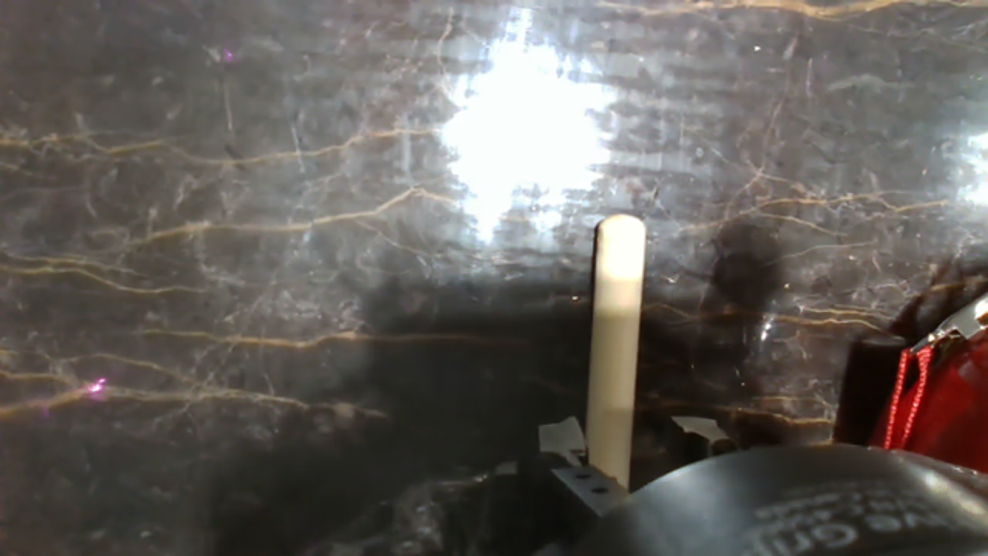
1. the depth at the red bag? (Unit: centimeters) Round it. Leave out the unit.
21
